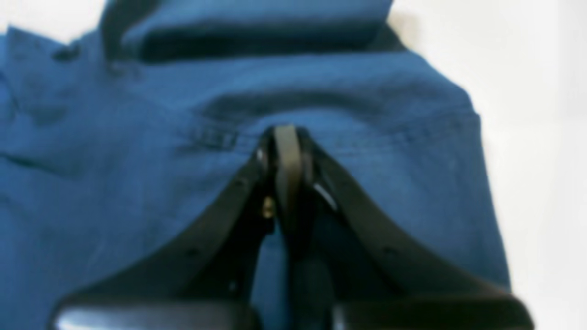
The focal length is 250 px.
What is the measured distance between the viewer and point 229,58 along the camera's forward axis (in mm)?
131

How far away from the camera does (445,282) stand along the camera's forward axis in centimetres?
5.0

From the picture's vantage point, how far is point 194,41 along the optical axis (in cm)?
12.7

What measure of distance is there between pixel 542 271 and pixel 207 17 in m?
0.18

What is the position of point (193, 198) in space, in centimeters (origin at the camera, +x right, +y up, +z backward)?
(-4.7, -1.5, -11.7)

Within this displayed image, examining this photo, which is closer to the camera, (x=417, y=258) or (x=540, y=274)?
(x=417, y=258)

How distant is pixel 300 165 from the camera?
0.09 metres

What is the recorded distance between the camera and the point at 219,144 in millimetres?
120

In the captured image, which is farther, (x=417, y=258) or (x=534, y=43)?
(x=534, y=43)

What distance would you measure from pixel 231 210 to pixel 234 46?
0.10m

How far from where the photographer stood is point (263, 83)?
12.2 centimetres

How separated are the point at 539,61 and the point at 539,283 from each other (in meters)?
0.10

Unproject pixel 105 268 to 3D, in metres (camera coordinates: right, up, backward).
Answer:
(-0.086, -0.047, -0.114)

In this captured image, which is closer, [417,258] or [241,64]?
[417,258]

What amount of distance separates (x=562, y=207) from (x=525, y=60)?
0.07 metres

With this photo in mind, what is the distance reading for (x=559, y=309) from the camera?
0.09m

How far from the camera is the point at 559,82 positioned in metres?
0.11

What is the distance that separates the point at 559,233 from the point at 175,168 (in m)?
0.16

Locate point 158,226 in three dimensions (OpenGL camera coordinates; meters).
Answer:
(-0.063, -0.028, -0.116)

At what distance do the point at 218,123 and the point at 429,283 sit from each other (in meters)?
0.11

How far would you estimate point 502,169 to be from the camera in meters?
0.10
